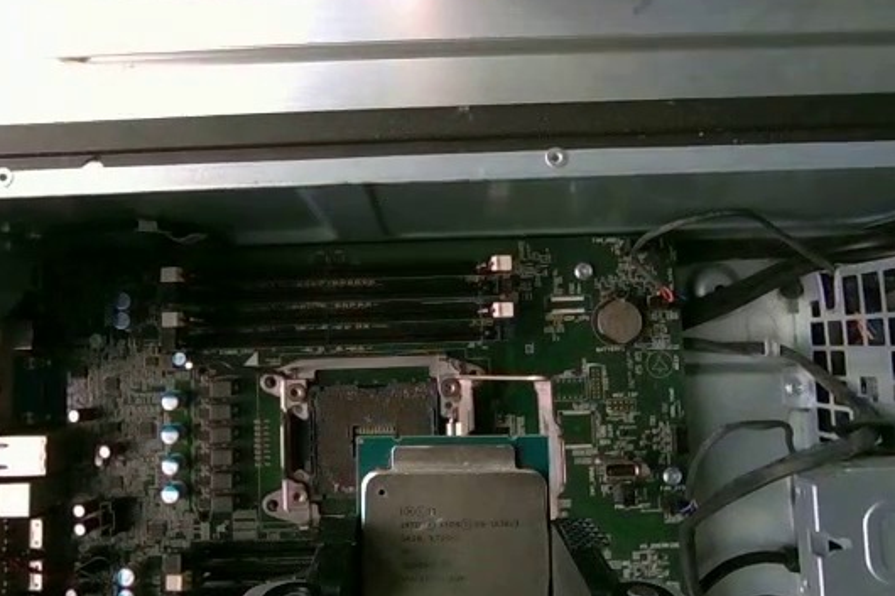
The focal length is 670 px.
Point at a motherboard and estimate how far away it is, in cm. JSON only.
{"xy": [237, 377], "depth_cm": 30.9}
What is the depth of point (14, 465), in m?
0.279
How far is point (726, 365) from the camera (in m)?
0.321
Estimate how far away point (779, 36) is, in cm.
33.0
